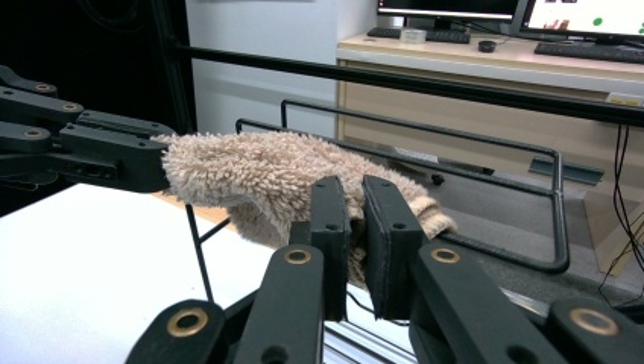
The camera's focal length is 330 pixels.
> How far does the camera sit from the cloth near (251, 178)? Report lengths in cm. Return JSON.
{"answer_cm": 13.9}
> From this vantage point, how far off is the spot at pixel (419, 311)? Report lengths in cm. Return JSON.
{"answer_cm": 7.1}
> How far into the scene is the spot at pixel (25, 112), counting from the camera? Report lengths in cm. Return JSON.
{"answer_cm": 13.8}
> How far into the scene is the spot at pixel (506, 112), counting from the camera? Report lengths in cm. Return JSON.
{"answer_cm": 119.6}
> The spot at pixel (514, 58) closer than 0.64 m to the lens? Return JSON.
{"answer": false}
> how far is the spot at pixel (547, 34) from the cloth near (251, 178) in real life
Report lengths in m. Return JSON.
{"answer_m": 1.607}
